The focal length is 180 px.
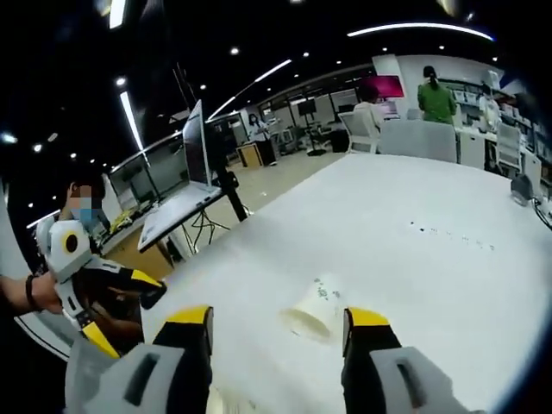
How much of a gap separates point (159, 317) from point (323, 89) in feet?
18.796

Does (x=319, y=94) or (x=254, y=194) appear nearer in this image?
(x=254, y=194)

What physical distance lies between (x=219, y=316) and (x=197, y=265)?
8.22 inches

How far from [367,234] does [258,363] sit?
334 mm

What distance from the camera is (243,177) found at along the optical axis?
421.2cm

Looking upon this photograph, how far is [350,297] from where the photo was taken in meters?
0.257

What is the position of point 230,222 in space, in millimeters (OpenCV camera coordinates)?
(-590, 9, 2275)

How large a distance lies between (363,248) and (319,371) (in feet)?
0.816

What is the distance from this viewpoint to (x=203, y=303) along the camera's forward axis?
0.338 metres

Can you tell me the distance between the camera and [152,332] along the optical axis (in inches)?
11.14

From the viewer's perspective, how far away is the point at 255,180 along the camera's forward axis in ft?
11.628

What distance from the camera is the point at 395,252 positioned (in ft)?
0.975

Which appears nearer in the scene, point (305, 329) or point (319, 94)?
point (305, 329)

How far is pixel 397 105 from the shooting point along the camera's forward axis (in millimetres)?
1786

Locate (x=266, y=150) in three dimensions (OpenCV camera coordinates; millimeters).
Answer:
(-273, -1805, 4364)

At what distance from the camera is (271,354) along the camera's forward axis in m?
0.213

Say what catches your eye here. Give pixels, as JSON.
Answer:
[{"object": "monitor", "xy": [193, 146]}]

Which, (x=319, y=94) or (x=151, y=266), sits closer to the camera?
(x=151, y=266)
